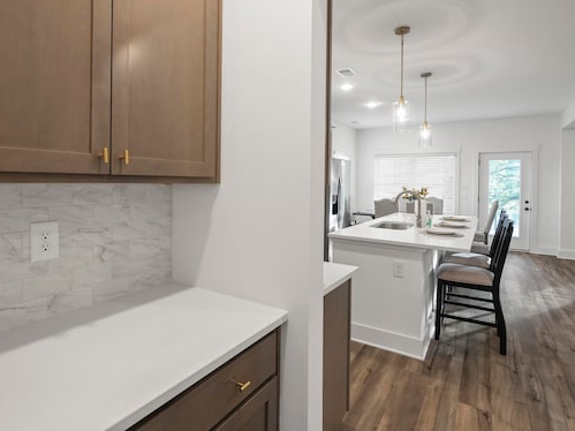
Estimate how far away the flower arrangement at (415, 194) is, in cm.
362.3
